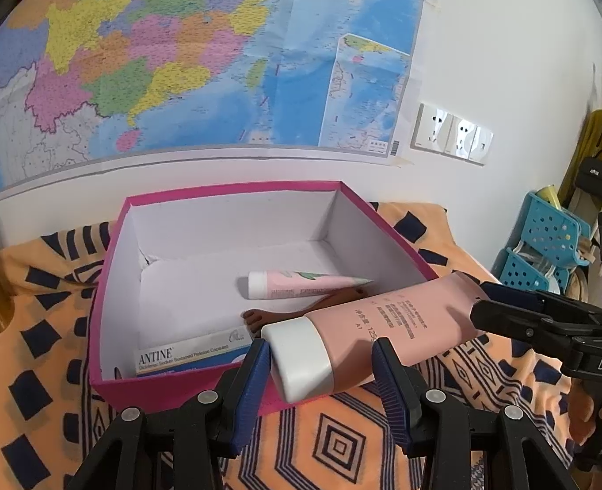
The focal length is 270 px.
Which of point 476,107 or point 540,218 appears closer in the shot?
point 476,107

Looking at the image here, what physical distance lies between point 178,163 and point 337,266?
27.2 centimetres

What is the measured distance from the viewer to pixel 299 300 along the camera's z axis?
0.321 m

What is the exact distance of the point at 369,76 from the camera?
1.157 feet

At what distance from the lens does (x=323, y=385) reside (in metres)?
0.111

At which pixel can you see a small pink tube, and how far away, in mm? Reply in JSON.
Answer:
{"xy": [303, 284], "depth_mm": 306}

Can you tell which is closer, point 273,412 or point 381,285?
point 273,412

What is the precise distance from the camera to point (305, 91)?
34.3 centimetres

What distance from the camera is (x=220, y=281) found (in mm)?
336

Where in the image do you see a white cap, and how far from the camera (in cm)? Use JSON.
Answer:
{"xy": [299, 360], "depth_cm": 11.0}

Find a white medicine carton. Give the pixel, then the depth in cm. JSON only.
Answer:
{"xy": [193, 355], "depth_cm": 19.9}

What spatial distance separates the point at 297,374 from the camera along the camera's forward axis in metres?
0.107

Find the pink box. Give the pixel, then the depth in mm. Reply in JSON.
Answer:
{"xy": [180, 388], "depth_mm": 136}

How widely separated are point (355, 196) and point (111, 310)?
1.011ft

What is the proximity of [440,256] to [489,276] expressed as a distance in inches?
4.38

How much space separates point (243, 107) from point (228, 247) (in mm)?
196

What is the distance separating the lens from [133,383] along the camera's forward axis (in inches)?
4.62

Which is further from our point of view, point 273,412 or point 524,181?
point 524,181

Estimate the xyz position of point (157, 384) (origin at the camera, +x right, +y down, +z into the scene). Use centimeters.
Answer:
(-8.5, 7.7, 12.6)

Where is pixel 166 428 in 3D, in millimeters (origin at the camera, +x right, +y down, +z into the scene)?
(-41, 52, 60)

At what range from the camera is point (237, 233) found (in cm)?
37.3
